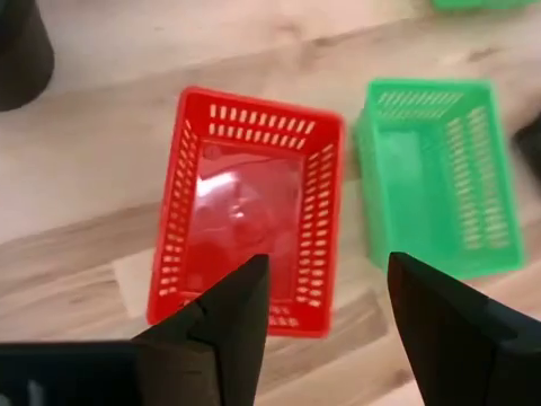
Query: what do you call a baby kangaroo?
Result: a joey
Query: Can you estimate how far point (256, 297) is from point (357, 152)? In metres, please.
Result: 0.260
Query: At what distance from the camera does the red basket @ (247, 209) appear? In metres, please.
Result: 0.296
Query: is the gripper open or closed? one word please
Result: open
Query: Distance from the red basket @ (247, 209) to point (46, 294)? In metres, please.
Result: 0.158
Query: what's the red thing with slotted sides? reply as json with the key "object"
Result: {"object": "plastic basket"}
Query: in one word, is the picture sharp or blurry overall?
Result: blurry
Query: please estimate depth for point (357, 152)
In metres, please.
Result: 0.321
